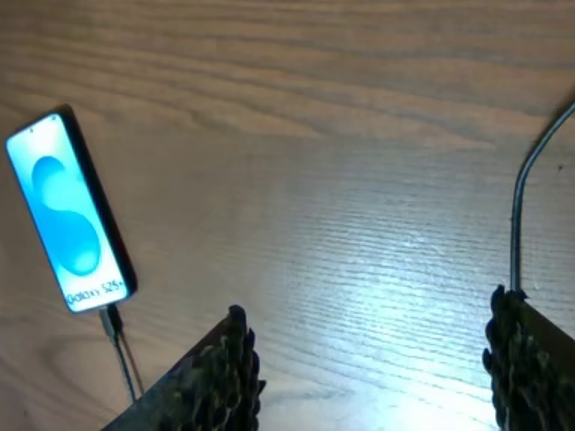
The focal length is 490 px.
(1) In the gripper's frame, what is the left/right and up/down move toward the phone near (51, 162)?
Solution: Move 0.243 meters to the left and 0.083 meters down.
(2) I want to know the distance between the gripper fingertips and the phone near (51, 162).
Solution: 0.379 meters, roughly.
